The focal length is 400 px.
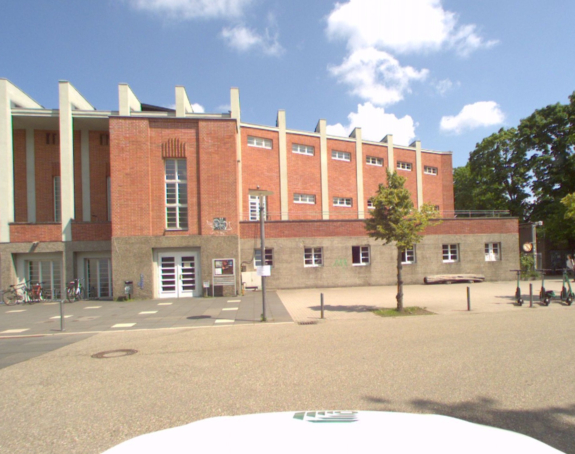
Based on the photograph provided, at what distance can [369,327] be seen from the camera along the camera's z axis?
9852 millimetres

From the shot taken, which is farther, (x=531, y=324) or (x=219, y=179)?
(x=219, y=179)

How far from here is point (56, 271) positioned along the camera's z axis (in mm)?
22701

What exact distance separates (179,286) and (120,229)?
12.8 feet

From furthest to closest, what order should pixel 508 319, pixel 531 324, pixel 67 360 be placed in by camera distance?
1. pixel 508 319
2. pixel 531 324
3. pixel 67 360

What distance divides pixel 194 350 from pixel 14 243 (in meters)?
18.7

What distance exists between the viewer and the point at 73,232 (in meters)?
22.1

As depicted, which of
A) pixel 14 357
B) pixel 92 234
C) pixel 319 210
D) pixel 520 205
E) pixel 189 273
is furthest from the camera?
pixel 520 205

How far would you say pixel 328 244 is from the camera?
944 inches

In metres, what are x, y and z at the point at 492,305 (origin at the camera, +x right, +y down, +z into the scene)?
(7.29, 2.73, 13.41)

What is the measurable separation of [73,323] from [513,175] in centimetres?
4130

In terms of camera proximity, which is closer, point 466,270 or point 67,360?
point 67,360

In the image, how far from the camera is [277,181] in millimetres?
26457

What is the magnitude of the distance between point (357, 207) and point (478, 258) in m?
9.23

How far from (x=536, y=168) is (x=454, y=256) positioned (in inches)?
630

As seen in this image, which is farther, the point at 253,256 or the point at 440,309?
the point at 253,256

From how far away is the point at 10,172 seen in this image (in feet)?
73.9

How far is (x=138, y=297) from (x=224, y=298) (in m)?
4.44

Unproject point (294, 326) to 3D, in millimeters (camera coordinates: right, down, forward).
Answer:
(238, 2651, 10597)

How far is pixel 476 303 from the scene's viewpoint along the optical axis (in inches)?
551

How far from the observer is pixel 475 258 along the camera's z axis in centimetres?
2465

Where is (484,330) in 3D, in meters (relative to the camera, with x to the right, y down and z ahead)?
(4.38, 2.26, 8.32)

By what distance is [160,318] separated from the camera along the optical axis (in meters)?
13.1
